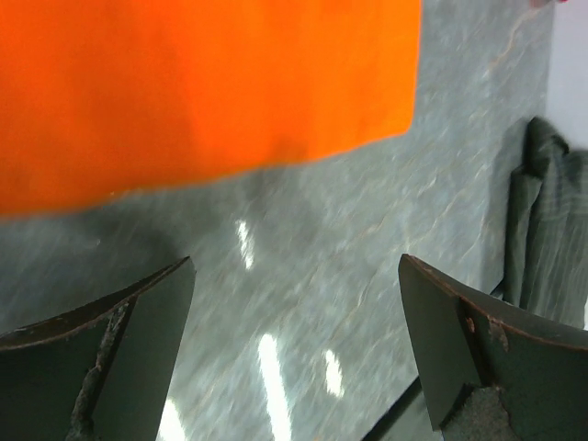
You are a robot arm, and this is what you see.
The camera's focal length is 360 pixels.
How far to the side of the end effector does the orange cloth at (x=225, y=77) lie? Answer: 2.4 centimetres to the left
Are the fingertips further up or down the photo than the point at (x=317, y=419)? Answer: up
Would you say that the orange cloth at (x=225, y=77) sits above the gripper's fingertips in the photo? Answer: yes
